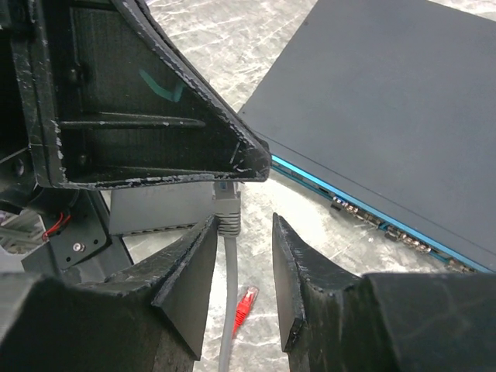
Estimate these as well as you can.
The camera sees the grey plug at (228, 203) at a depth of 5.8 inches.
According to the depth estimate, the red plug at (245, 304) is 13.4 inches from the camera.
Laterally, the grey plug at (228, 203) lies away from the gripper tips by 0.3 inches to the left.
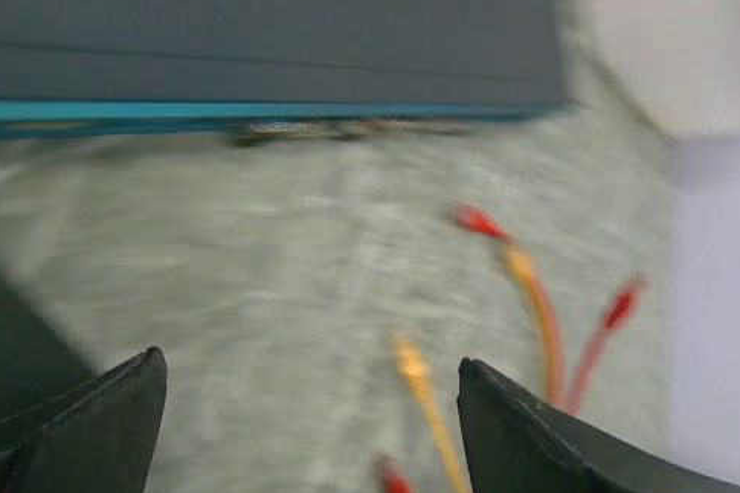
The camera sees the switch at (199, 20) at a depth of 8.4 inches.
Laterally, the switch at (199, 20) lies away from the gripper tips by 1.7 inches to the left.
